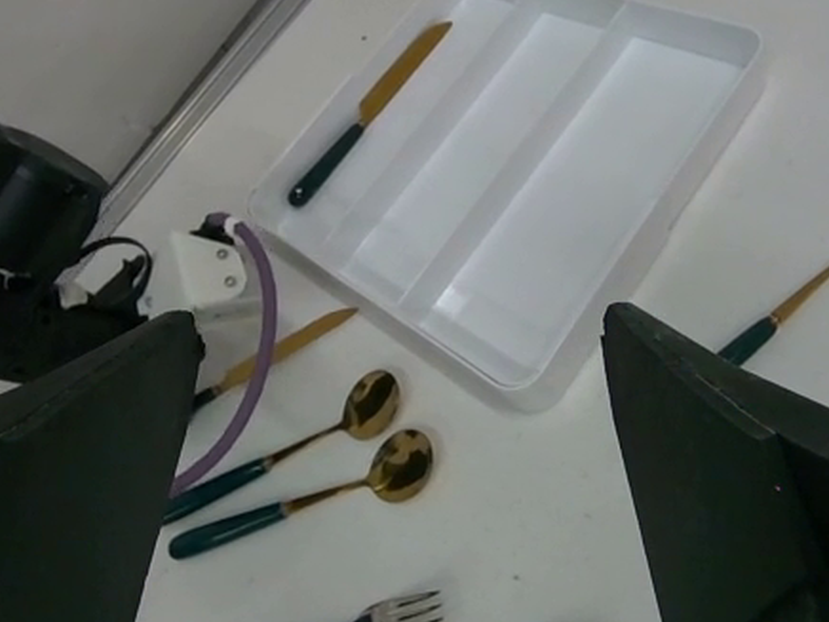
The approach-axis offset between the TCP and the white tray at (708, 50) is 32cm.
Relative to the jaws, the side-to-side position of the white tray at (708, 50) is 19cm right.
